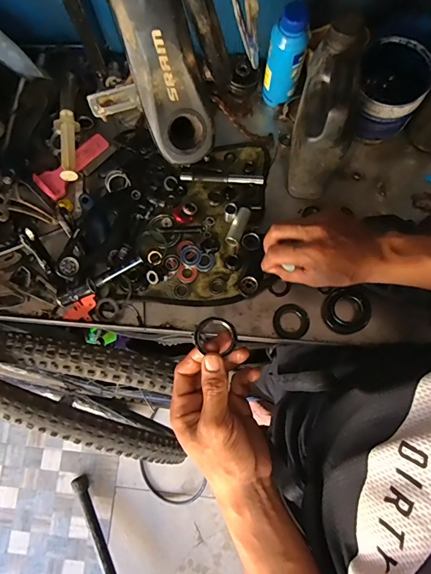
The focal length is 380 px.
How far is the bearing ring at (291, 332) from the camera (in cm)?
51.7
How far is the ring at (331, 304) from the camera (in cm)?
51.5
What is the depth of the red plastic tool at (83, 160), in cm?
56.2
